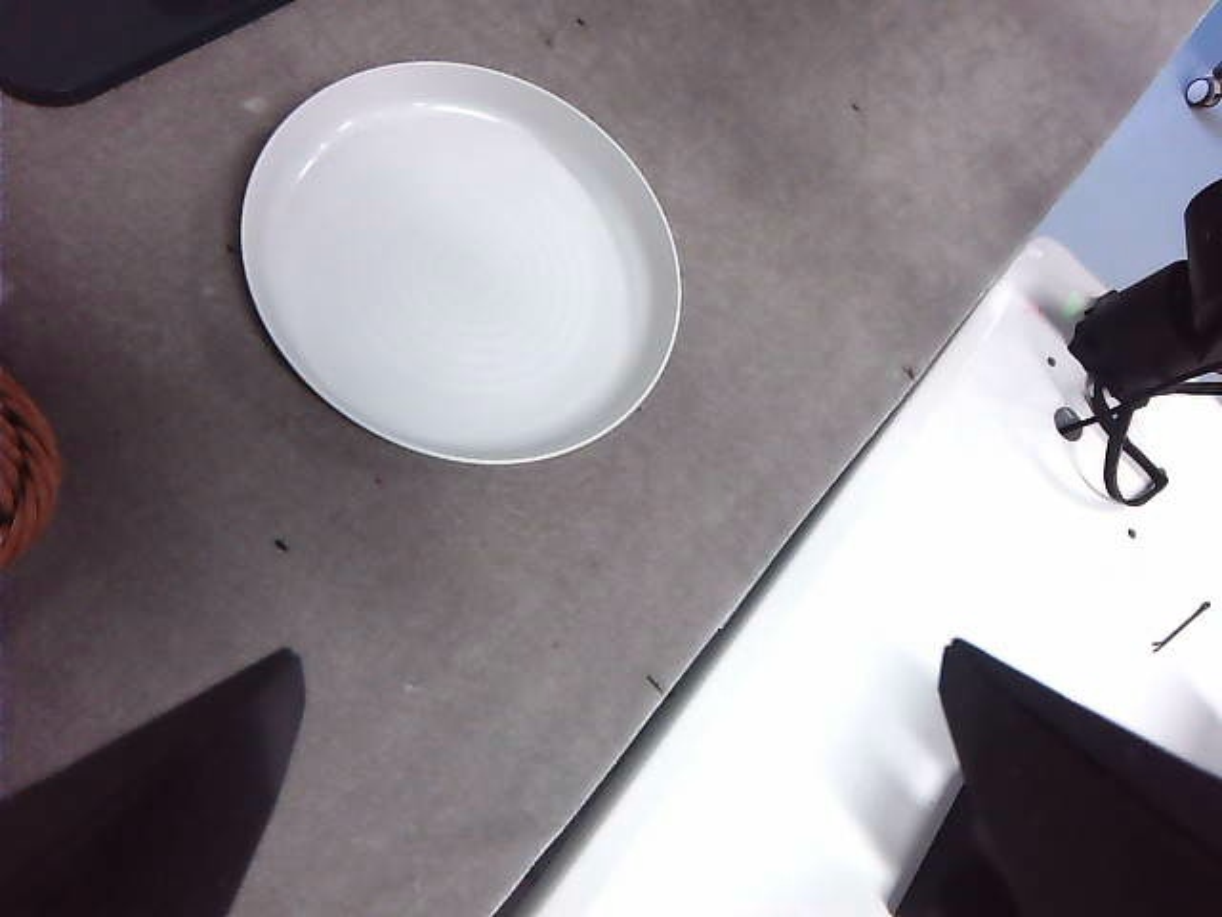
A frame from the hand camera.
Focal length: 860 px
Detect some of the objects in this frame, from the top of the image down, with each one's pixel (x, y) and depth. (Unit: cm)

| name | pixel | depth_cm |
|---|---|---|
| white plate | [455, 258] | 38.1 |
| brown wicker basket | [31, 465] | 25.0 |

